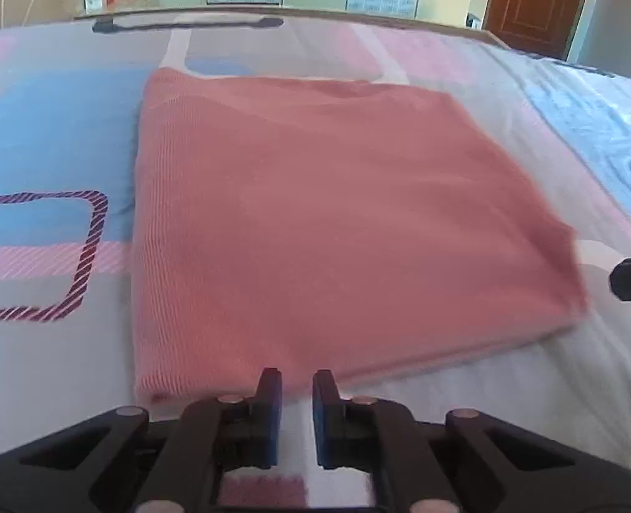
[request] How far off is the spot at 357,25 from whoever took this picture (cm)?
[reply] 58.7
[request] Range to the garment at pixel 328,227 (cm)?
[reply] 24.6
[request] At what distance from the camera does the spot at 403,47 appear (cm)?
[reply] 54.0
[request] Is the spot at 195,2 further back in the scene than the spot at 483,218? Yes or no?
[reply] yes
[request] How much distance lies between the spot at 483,218 and the garment at pixel 328,227, point to point (cm)?
[reply] 10.0
[request] How distant is the spot at 334,259 from the spot at 195,2 (cm)?
[reply] 248.9
[request] Work out how far the spot at 300,75 is from the camera's viewpoint. Report lengths in cm.
[reply] 43.4
[request] What is the depth value of the spot at 56,248 (cm)?
[reply] 23.8
